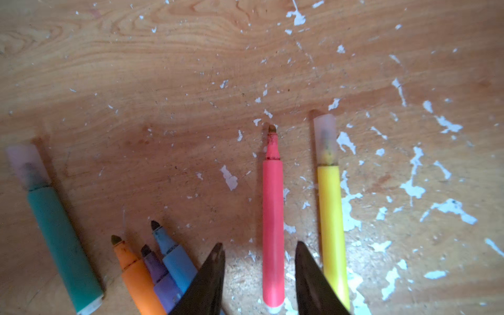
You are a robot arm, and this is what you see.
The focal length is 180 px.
Going by the picture from the wrist, should the gripper shift up or shift down to point at the orange pen at pixel (136, 278)?
Down, toward the orange pen at pixel (136, 278).
What direction, left or right, puts the gripper in line with the orange pen at pixel (136, 278)?
Hmm, left.
How far left/right must the TCP travel to sit in line with the green pen at pixel (60, 240), in mm?
Something like 150 millimetres to the left.
By how much, and which way, is the pink-red pen at pixel (272, 218) off to the side of the gripper, in mm?
Looks like 13 millimetres to the right.
Are my finger tips less than 100 millimetres off from the yellow pen at pixel (330, 218)? (Y/N)
Y
depth of the green pen at pixel (60, 240)
Measure in mm.
Estimated at 136 millimetres.
How far should the end effector advance along its axis to be level with the orange pen at pixel (136, 278), in mm?
Around 16 millimetres forward.
